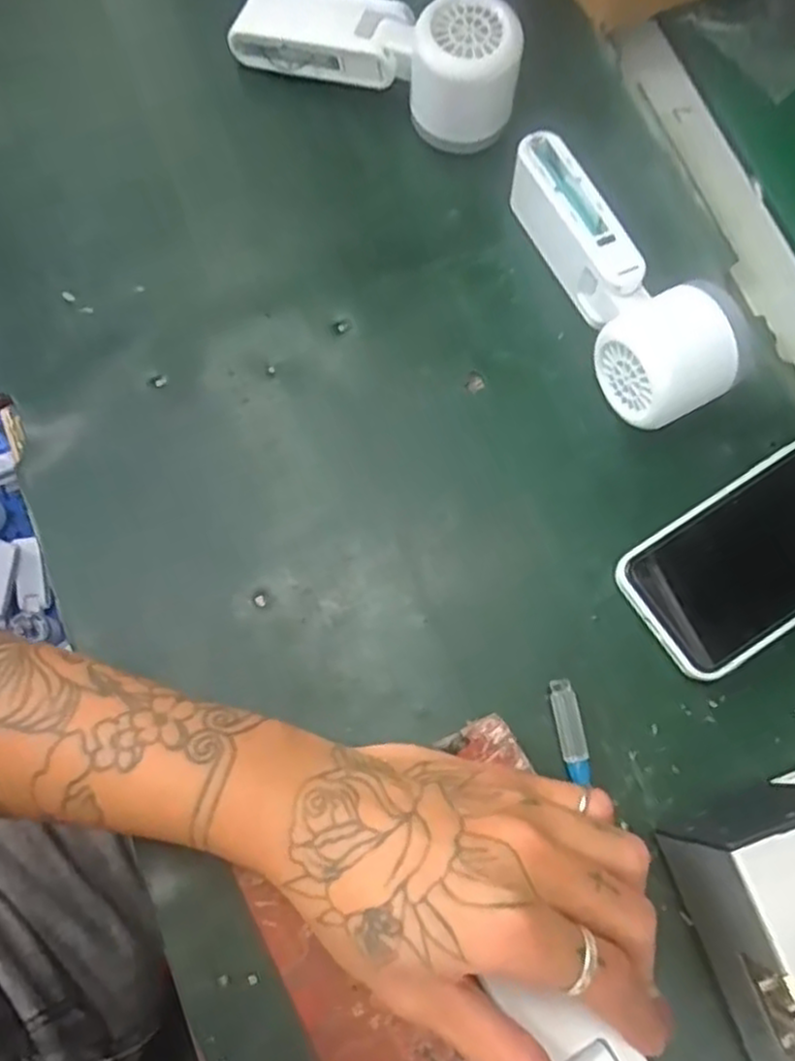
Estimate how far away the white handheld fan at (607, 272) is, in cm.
37.9
